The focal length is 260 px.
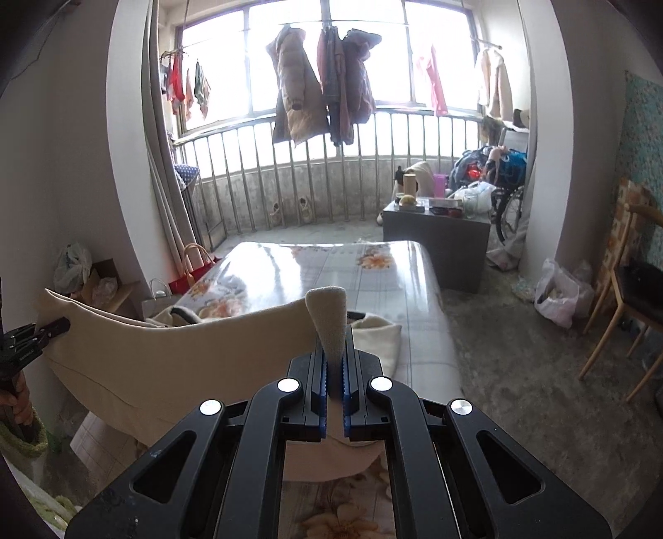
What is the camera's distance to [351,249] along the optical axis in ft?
2.380

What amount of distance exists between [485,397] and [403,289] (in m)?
0.600

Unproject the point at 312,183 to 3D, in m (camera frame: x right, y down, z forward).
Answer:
(-0.237, -0.790, 2.181)

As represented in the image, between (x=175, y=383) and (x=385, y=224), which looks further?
(x=385, y=224)

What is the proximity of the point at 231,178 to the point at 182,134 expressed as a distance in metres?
0.787

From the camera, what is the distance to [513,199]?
142.8cm

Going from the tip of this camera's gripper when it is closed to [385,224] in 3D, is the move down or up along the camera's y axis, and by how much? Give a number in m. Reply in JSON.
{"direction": "up", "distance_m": 0.279}

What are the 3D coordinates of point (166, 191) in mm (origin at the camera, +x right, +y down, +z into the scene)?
(-941, -441, 1109)

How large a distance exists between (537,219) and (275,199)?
2087 mm

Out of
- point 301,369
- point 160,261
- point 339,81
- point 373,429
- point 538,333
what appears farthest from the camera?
point 339,81

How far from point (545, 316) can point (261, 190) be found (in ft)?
7.677

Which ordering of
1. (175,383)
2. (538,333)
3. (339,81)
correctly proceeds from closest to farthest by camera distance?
(175,383) → (538,333) → (339,81)

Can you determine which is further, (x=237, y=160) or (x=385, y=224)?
(x=237, y=160)

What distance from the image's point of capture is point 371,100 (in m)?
1.591

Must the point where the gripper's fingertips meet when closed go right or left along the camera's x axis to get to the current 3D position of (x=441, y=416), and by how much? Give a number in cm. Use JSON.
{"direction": "right", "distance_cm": 3.3}

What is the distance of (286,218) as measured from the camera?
2.328 m

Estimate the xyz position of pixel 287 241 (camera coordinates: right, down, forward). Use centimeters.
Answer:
(-42.0, -25.1, 205.1)

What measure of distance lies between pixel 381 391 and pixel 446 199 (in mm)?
1259

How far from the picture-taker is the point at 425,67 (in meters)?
1.308

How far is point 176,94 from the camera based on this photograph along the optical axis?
1.220 m

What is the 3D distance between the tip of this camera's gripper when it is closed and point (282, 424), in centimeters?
6.7

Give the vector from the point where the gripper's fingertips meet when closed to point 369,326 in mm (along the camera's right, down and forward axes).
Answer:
(51, 53, 287)

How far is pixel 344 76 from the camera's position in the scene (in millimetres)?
1248

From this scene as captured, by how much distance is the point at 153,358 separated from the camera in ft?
0.505

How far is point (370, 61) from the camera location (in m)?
1.764

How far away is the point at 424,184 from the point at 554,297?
1012 millimetres

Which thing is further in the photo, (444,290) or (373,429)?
(444,290)
